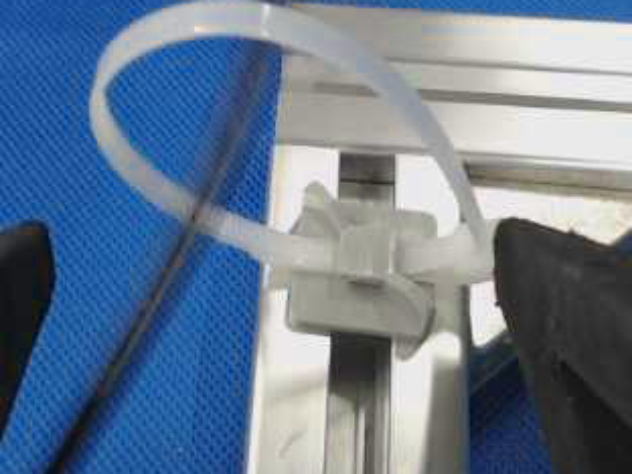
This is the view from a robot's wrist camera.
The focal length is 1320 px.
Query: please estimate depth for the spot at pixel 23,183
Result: 21.6 centimetres
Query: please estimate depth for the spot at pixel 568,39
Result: 19.2 centimetres
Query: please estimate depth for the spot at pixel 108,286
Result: 20.8 centimetres
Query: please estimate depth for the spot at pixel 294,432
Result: 16.8 centimetres
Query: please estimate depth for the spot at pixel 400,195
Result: 18.3 centimetres
